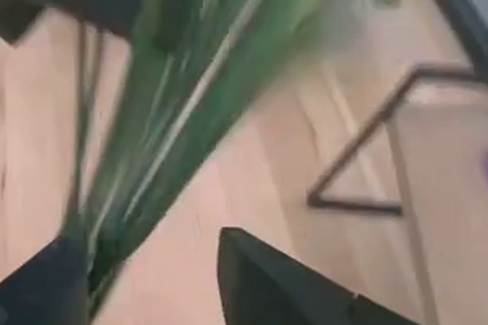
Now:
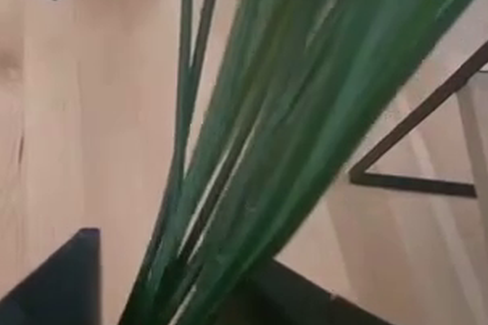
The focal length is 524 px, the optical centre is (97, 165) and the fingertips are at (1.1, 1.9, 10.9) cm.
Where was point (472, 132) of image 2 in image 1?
[399, 157]
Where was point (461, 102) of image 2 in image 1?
[389, 130]
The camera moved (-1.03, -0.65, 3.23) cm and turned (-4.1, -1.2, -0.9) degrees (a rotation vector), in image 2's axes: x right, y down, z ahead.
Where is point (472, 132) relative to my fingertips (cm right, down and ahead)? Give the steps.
Same point in image 1: (399, 157)
Lens distortion: small
Corrected for the turn = (399, 157) rotated by (4.1, 1.2, 0.9) degrees = (415, 124)
Disparity in x = 415 - 472 = -57 px
Pixels from centre = 415 - 97 = 318 px
Depth = (focal length · move right - pixels from centre · move ahead) / disparity = (524 · (-1.03) - 318 · 3.23) / (-57) = (-539.72 - 1027.14) / (-57) = -1566.86 / (-57) = 27.5 cm
Right of the camera ≈ 19.9 cm
Down from the camera ≈ -1.7 cm
Offset = (right, down, depth) - fingertips = (19.9, -1.7, 27.5) - (1.1, 1.9, 10.9) = (18.8, -3.6, 16.6) cm
Would closing now pinch that exact spot? no
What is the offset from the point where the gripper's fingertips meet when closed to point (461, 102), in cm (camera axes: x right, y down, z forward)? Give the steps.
Same point in image 1: (389, 130)
Lens distortion: small
Corrected for the turn = (389, 130) rotated by (4.1, 1.2, 0.9) degrees = (407, 96)
Disparity in x = 407 - 461 = -54 px
Pixels from centre = 407 - 97 = 310 px
Depth = (focal length · move right - pixels from centre · move ahead) / disparity = (524 · (-1.03) - 310 · 3.23) / (-54) = (-539.72 - 1001.3) / (-54) = -1541.02 / (-54) = 28.5 cm
Right of the camera ≈ 20.0 cm
Down from the camera ≈ -3.5 cm
Offset = (right, down, depth) - fingertips = (20.0, -3.5, 28.5) - (1.1, 1.9, 10.9) = (18.9, -5.4, 17.6) cm
Would closing now pinch that exact spot? no
